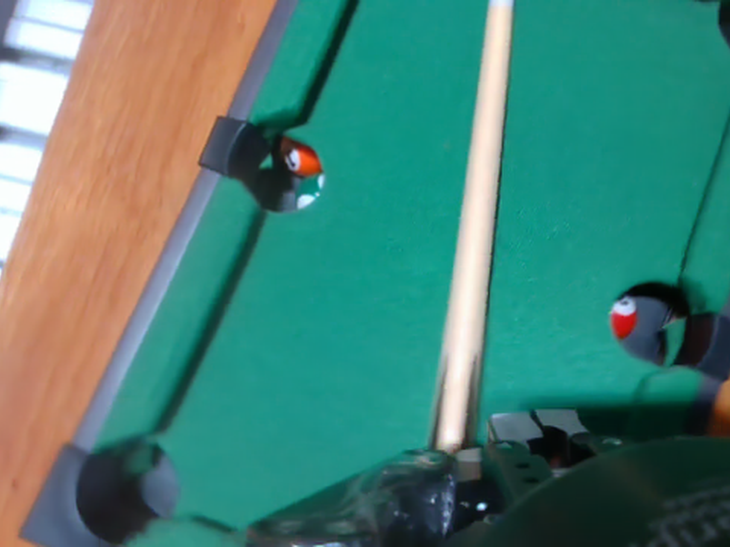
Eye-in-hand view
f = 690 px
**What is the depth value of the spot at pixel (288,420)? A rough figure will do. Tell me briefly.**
Depth: 29 centimeters.

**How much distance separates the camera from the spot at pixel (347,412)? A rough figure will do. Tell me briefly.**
About 29 centimeters.

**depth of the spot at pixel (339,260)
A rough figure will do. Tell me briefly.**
Depth: 30 centimeters.

